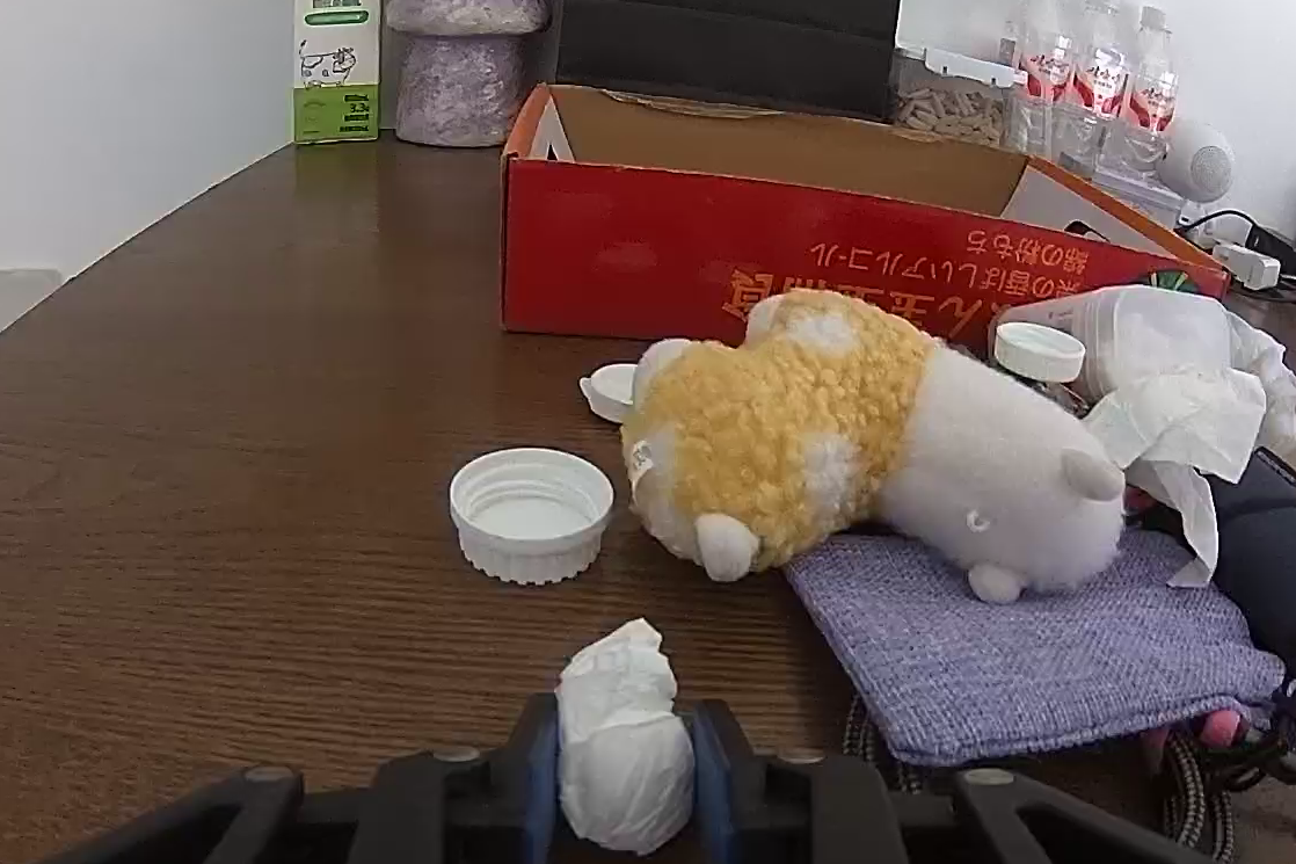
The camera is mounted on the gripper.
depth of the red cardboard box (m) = 0.321
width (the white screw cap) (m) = 0.040
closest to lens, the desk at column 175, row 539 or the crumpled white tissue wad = crumpled white tissue wad
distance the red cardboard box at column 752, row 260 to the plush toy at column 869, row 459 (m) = 0.136
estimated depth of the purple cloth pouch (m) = 0.177
